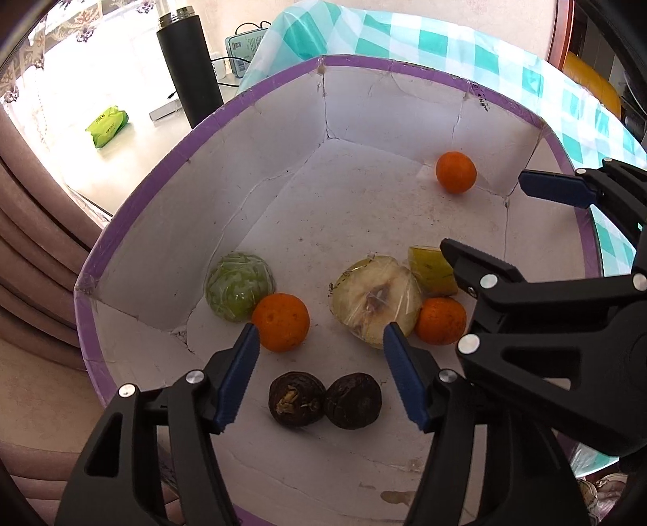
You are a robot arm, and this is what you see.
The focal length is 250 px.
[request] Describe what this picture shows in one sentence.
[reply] Black gripper fingers reach into a white, purple-rimmed container holding several fruits and two dark round objects, with a checkered cloth, a black bottle and a curtain around it.
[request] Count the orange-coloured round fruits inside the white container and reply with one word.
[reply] Three
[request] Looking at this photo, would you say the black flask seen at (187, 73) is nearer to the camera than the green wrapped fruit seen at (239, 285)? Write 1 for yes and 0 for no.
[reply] 0
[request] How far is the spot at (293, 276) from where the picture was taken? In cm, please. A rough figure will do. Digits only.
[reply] 21
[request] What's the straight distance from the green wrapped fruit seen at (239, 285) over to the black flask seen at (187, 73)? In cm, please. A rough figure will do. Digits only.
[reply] 32
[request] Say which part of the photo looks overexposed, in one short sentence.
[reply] The area by the window at the upper left is washed out by bright light.
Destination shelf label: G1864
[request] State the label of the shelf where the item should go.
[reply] The item should go to shelf G1864.
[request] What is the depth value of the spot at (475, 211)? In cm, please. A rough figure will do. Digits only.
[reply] 22
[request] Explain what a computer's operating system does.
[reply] It manages the computer's hardware and lets programs run on it.
